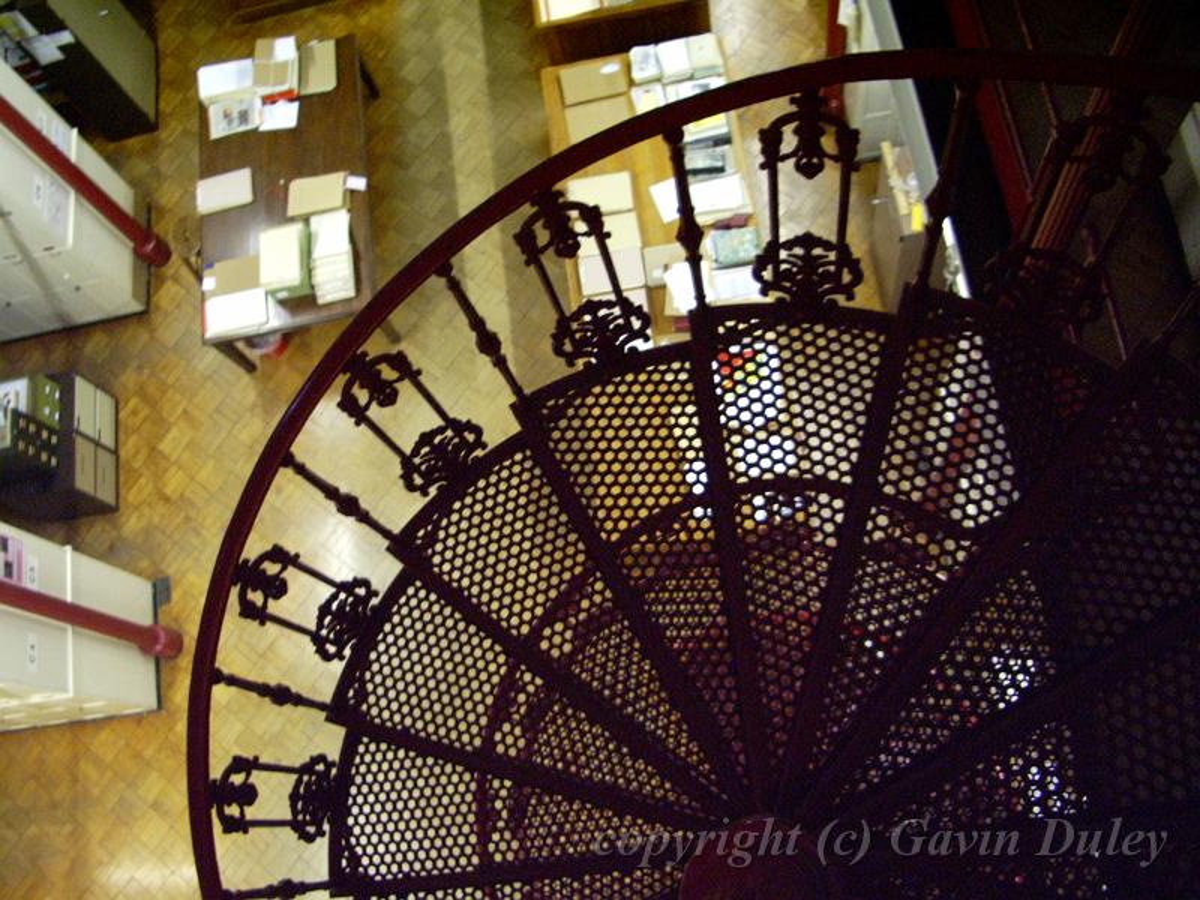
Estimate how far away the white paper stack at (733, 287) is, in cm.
644.1
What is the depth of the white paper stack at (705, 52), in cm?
711.3
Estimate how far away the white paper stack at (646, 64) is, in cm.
719.1
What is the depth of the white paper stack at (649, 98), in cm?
715.4
